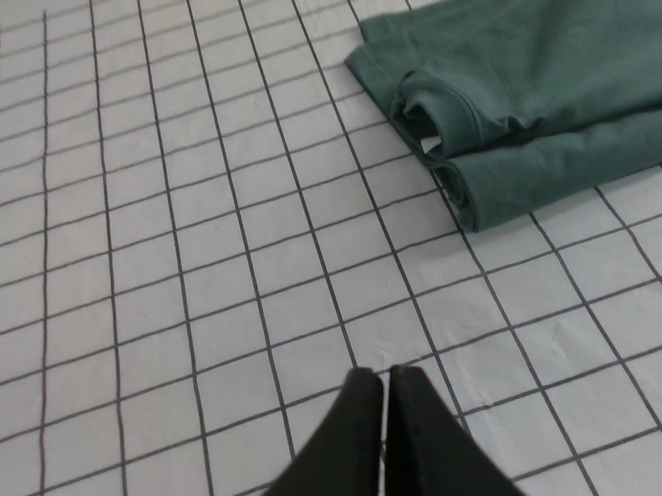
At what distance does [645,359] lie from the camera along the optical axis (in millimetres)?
335

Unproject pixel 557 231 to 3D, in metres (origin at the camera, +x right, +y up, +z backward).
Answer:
(0.146, 0.011, -0.393)

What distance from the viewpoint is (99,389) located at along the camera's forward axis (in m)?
0.393

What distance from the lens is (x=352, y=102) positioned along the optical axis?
1.635 ft

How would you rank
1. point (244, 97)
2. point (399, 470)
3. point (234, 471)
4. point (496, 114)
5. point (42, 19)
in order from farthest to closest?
point (42, 19), point (244, 97), point (496, 114), point (234, 471), point (399, 470)

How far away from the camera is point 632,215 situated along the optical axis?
389 mm

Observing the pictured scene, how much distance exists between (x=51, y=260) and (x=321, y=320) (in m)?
0.210

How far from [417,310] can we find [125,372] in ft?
0.609

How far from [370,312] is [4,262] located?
0.275m

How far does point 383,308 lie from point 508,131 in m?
0.141

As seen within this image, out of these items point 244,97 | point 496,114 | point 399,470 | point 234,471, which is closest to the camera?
point 399,470

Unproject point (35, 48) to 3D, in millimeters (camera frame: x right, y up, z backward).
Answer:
(-281, 191, -621)

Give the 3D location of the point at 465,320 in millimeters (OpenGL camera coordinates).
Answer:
(81, -44, -370)

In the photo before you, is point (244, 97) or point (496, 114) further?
point (244, 97)

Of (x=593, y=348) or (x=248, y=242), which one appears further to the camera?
(x=248, y=242)

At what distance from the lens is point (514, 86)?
43.1 centimetres

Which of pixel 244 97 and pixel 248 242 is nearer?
pixel 248 242

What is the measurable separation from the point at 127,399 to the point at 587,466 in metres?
0.264

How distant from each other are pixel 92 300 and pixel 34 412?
3.16 inches

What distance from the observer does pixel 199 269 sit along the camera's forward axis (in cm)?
43.3

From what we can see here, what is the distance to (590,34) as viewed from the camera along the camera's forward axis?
1.429ft

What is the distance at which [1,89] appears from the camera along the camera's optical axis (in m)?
0.593

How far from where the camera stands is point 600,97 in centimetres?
39.3
